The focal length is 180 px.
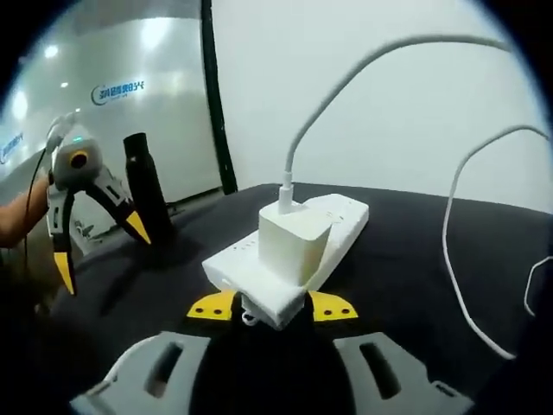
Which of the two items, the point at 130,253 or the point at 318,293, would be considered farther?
the point at 130,253

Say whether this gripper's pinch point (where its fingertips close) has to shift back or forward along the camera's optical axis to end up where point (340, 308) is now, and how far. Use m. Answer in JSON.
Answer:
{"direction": "back", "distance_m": 0.048}

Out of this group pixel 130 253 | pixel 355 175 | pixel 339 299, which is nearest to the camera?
pixel 339 299

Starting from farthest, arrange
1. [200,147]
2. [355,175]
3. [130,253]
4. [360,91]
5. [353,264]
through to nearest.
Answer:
1. [200,147]
2. [355,175]
3. [360,91]
4. [130,253]
5. [353,264]

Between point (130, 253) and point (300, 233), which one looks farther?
point (130, 253)

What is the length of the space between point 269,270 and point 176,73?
882mm

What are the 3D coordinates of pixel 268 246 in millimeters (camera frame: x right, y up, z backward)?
(-5, -27, -124)

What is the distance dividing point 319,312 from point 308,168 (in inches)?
18.64

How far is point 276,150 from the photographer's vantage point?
0.58m

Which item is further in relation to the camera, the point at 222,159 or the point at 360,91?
the point at 222,159

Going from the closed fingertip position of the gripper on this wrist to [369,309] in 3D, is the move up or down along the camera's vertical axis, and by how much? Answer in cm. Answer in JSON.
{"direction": "down", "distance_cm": 2.3}

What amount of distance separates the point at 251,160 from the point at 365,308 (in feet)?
2.14

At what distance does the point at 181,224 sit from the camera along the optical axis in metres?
0.37

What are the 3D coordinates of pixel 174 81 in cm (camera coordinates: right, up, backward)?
(-43.9, 54.5, -56.2)

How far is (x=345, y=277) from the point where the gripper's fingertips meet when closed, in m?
0.06

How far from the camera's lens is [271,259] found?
0.13 meters

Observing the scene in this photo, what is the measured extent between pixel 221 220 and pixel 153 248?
0.497 ft

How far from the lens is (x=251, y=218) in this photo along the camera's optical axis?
34.2 cm

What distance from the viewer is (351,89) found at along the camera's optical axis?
0.34 meters

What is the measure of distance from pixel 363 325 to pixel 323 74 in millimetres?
501

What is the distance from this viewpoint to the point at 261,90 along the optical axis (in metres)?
0.53

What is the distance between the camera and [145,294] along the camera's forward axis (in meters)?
0.15

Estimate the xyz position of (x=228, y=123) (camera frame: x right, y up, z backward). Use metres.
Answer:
(-0.200, 0.360, -0.707)

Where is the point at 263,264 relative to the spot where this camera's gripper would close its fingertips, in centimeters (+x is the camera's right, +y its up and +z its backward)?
(-2.0, 1.0, -1.0)

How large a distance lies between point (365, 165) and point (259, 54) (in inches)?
19.99

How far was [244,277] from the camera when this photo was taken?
0.424 ft

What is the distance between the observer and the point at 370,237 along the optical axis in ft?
0.67
